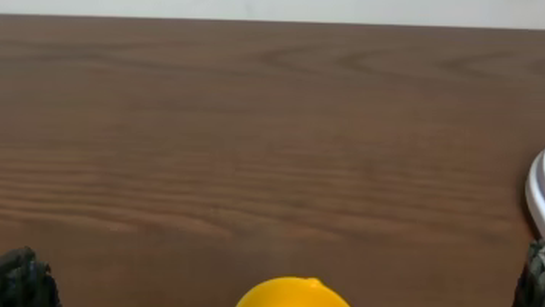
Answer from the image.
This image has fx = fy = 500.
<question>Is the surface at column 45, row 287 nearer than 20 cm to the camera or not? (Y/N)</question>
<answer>Y.</answer>
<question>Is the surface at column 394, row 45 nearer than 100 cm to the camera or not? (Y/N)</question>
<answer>Y.</answer>
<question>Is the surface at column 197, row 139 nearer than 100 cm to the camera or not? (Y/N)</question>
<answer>Y.</answer>
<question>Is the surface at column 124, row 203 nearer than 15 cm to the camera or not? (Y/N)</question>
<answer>N.</answer>
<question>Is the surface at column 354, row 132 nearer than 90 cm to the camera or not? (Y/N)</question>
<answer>Y.</answer>
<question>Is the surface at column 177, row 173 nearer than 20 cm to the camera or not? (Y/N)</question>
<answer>N.</answer>
